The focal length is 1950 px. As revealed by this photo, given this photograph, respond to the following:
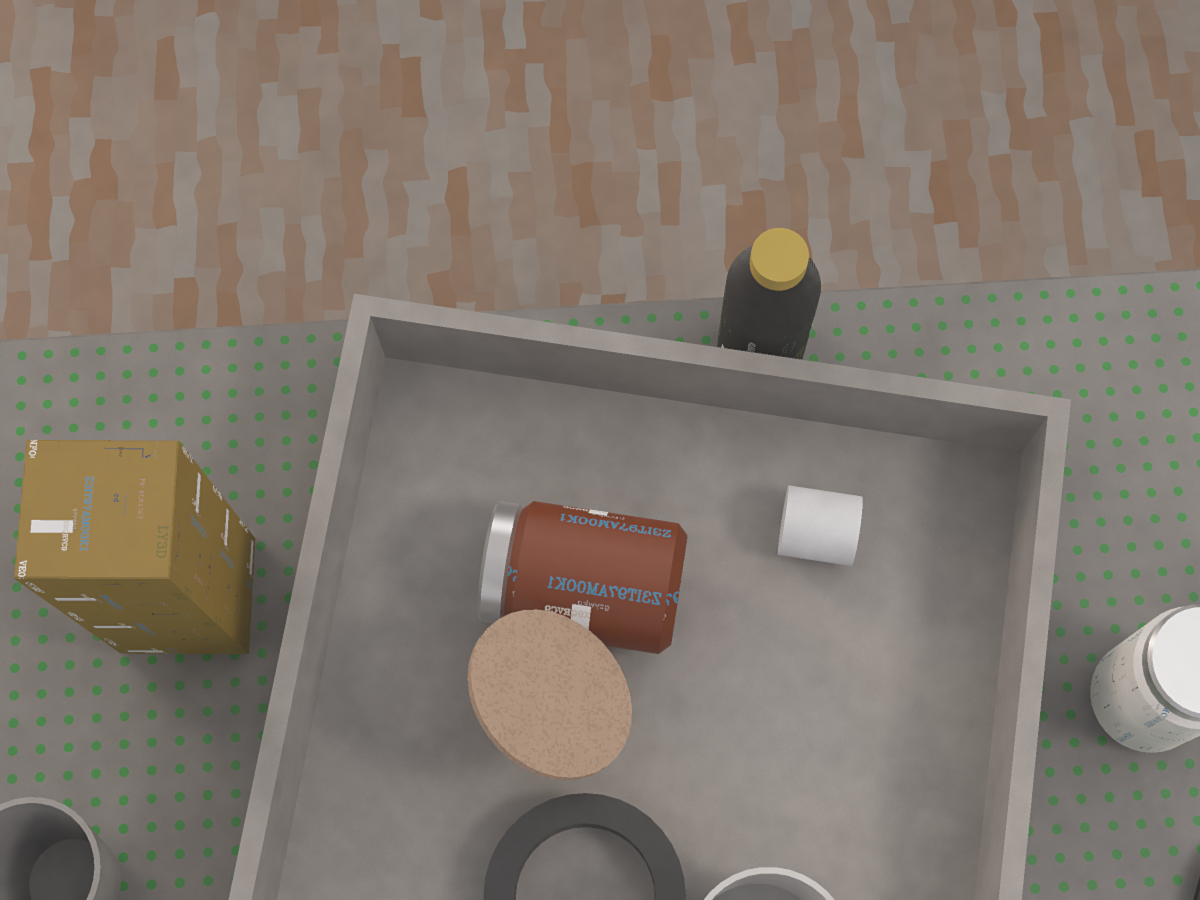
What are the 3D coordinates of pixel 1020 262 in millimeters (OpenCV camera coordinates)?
(463, -206, 2146)

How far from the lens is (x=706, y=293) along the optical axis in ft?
7.022

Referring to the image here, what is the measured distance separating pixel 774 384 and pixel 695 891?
282 mm

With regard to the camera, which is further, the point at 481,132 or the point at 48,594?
the point at 481,132

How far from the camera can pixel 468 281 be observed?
2.147m

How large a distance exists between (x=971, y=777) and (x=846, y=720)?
2.96 inches

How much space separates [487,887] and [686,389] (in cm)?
30.0

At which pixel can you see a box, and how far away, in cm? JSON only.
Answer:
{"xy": [135, 546], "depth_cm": 91.7}

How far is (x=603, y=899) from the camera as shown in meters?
1.066

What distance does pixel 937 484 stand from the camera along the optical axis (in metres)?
1.128

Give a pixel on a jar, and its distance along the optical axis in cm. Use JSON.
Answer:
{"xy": [585, 571], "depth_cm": 104.2}

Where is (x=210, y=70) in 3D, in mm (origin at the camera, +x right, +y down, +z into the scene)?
(-444, -432, 2221)

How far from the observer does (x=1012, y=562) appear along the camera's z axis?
1107 millimetres

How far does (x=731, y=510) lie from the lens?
1.125 metres

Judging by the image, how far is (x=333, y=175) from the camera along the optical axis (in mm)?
2184

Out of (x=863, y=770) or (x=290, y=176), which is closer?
(x=863, y=770)

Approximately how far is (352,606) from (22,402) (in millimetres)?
235

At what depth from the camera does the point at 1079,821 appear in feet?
3.536
